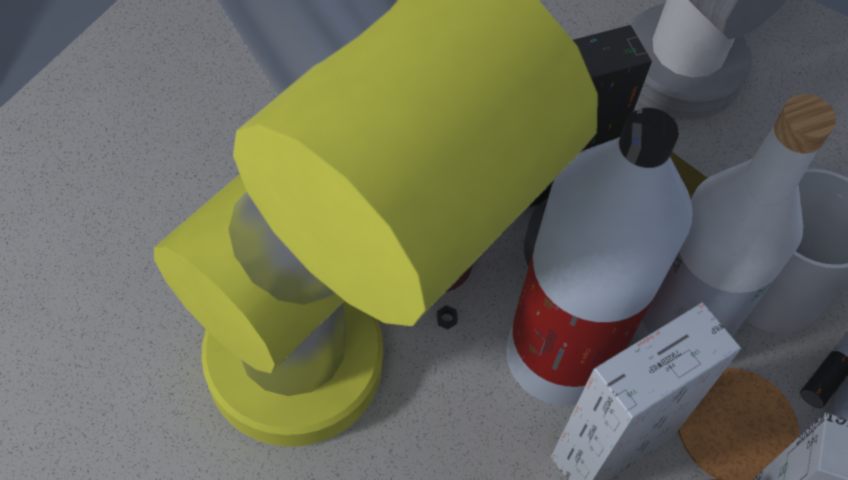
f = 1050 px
- how much further back is the spot at pixel <826, 304> compared to the box near <643, 396>
[1] 192 mm
[2] 95 mm
- 1
- Distance of the coaster near <739, 426> relative to the bottle near <599, 257>?
[1] 483 mm
[2] 278 mm
- 2
- Work out how far the coaster near <739, 426> is from the camera's viewpoint.
[1] 818 mm
[2] 474 mm
- 1
- the depth at the bottle near <599, 257>?
[1] 203 mm
[2] 295 mm
[3] 428 mm
[4] 622 mm
- 4
- Are the camera and the spot at pixel <445, 144> separated by more than 770 mm?
[1] Yes
[2] No
- 2
- Estimate depth: the spot at pixel <565, 65>.
[1] 213 mm
[2] 421 mm
[3] 299 mm
- 2
- depth from camera for the spot at pixel <460, 411>
[1] 1526 mm
[2] 818 mm
- 2
